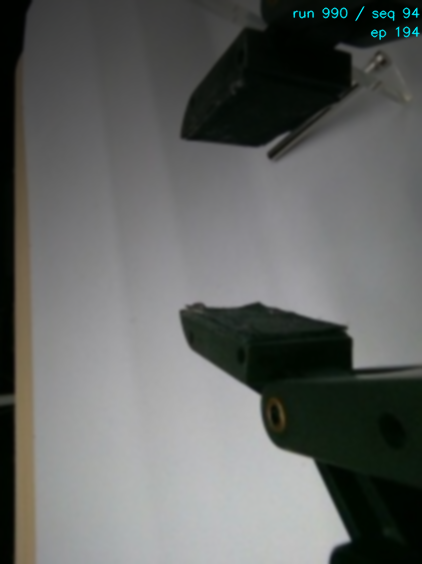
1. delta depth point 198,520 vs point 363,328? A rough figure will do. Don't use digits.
fifty-four millimetres
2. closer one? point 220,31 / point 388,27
point 388,27
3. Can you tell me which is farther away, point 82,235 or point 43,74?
point 43,74
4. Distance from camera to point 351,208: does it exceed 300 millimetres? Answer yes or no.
no
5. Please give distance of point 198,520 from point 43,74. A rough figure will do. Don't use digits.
five hundred six millimetres
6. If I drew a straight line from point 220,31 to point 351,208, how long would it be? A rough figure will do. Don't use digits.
one hundred sixty-two millimetres
